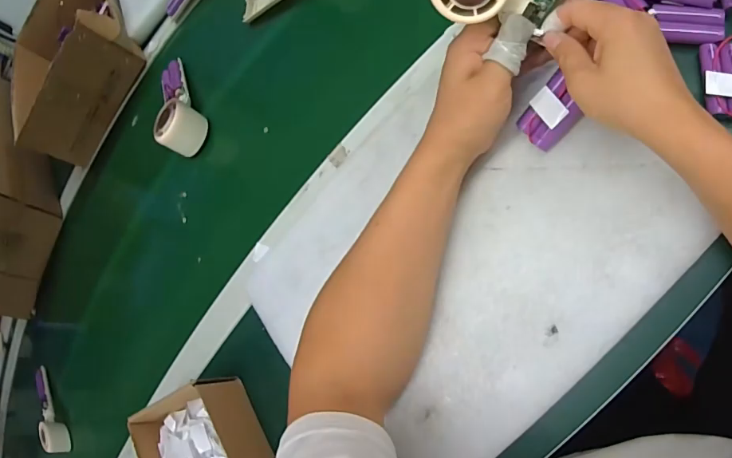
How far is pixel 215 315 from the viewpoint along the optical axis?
1.763ft

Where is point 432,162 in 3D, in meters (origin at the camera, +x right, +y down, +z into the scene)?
(0.048, -0.048, 0.353)

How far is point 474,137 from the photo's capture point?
347 mm

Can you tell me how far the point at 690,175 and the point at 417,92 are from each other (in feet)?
0.885

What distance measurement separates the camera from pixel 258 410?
49.5 cm

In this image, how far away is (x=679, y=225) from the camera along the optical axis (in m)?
0.311

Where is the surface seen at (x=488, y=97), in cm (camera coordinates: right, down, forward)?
(8.5, -9.3, 33.0)

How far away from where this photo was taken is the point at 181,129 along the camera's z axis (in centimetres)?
56.2

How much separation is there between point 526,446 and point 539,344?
8.9 centimetres

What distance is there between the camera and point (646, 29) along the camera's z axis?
24.7cm

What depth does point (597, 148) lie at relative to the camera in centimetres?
35.0

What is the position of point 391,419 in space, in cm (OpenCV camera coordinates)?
(1.3, 17.1, 42.5)

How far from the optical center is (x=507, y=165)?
0.389 m

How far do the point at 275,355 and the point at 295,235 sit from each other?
0.122 m

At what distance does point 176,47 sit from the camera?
0.674 meters
